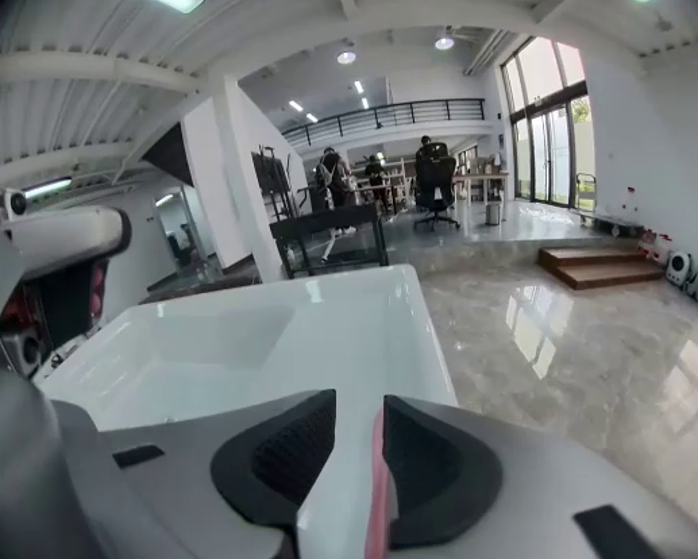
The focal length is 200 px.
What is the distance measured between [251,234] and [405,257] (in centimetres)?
168.2

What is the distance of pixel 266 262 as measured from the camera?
2299 millimetres

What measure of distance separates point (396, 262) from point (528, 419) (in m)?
1.751

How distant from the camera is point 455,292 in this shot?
1.620 meters

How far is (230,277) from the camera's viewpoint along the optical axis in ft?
8.138

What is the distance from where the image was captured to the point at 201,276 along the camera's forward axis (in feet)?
9.424

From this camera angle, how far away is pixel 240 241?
9.363 ft

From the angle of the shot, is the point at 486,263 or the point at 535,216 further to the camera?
the point at 535,216

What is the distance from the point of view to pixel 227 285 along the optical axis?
2.447m

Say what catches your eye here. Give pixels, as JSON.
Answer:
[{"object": "pink toothbrush", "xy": [374, 520]}, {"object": "sink basin", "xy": [247, 343]}]

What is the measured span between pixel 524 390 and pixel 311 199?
4.367 meters

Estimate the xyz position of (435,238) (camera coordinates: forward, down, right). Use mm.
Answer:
(2230, -491, 995)

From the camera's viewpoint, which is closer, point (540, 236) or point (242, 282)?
point (540, 236)

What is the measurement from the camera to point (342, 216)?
164.2 centimetres

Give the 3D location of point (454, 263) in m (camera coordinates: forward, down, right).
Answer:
(1.963, -0.175, 1.093)

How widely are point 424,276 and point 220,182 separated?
9.446 feet

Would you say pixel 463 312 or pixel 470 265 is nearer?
pixel 463 312

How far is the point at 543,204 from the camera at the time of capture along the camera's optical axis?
3.183 metres
